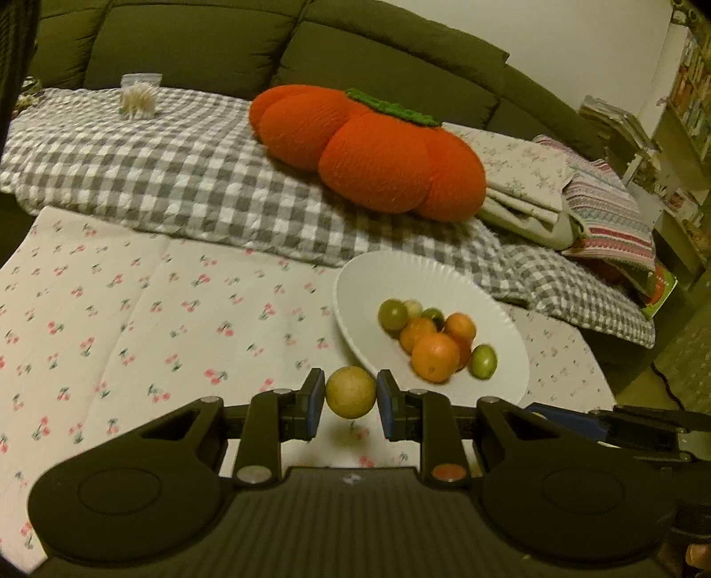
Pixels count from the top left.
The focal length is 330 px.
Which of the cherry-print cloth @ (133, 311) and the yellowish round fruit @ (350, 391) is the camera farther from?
the cherry-print cloth
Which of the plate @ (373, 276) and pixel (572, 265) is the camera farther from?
pixel (572, 265)
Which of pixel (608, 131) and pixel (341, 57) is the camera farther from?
pixel (608, 131)
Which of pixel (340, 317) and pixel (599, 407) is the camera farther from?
pixel (599, 407)
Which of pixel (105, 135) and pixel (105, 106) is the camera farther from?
pixel (105, 106)
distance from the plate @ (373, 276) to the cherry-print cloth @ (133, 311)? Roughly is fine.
236mm
